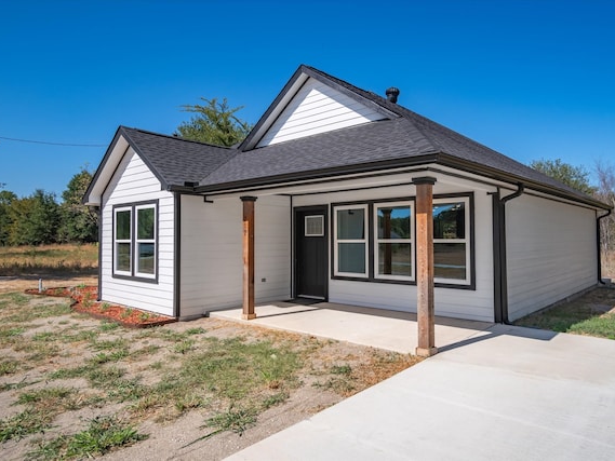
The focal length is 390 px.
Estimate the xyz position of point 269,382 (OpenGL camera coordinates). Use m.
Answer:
(-0.41, -1.68, -4.35)

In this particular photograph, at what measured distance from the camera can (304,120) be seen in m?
9.03

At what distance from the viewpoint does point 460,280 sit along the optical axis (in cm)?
728

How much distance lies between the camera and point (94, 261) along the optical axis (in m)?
24.0

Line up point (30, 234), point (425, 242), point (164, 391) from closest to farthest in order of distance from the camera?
point (164, 391)
point (425, 242)
point (30, 234)

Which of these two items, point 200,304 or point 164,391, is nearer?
point 164,391

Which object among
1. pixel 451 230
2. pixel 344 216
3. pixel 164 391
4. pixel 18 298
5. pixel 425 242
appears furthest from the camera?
pixel 18 298

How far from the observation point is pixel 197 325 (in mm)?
7577

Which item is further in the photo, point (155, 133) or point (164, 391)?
point (155, 133)

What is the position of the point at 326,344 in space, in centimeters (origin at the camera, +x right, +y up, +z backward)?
(30, -173, -593)

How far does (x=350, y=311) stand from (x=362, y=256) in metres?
1.26

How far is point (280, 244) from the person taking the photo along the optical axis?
32.4 feet

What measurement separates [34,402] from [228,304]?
481cm

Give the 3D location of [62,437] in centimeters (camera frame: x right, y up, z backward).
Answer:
(-202, -171, -331)

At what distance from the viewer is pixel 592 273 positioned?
1252cm

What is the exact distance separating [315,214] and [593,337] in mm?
6044

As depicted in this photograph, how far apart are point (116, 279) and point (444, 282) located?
25.6 ft

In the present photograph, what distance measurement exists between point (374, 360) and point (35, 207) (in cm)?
4318

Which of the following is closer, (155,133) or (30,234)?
(155,133)

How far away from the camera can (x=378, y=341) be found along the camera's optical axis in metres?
5.89

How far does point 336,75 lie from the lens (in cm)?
954

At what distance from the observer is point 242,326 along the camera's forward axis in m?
7.34

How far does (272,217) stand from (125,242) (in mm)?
3565
